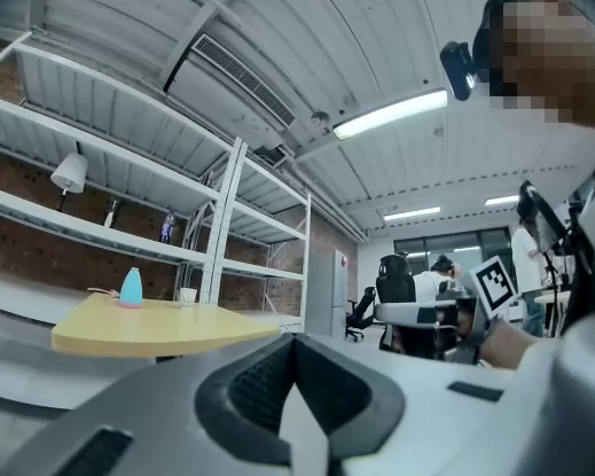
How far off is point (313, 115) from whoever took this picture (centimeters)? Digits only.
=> 157
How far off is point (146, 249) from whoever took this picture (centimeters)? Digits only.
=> 70
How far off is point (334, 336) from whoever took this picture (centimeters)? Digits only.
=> 225
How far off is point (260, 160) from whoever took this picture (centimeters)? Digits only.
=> 222
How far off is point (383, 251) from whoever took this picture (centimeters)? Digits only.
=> 500
